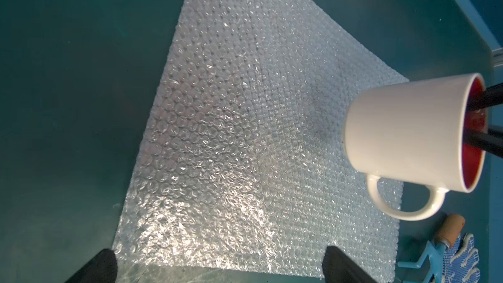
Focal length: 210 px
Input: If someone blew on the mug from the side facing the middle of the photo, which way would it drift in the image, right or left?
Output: right
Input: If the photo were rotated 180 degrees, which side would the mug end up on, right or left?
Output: left
